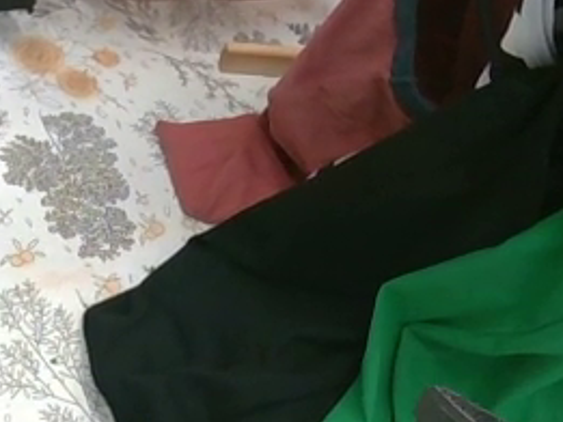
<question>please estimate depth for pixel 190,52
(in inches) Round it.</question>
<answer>28 inches</answer>
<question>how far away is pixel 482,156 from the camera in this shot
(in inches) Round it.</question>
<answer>18 inches</answer>
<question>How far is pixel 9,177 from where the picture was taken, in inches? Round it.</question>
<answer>23 inches</answer>
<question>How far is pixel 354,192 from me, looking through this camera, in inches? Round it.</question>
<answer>20 inches</answer>
